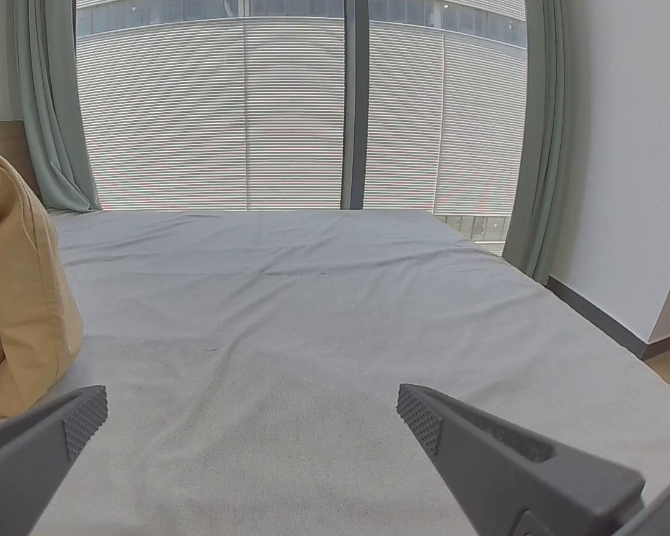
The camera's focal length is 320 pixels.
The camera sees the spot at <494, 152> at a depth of 1566 millimetres.
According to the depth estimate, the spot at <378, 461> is 362 millimetres from the camera.
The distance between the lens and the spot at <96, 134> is 1148 millimetres.
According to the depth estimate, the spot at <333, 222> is 1273 millimetres from the camera.
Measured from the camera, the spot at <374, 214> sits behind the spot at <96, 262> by 692 millimetres.
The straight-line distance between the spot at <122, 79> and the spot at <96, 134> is 303 millimetres.
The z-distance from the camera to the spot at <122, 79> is 1095 millimetres.
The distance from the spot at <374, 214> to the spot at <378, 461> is 1166 millimetres.
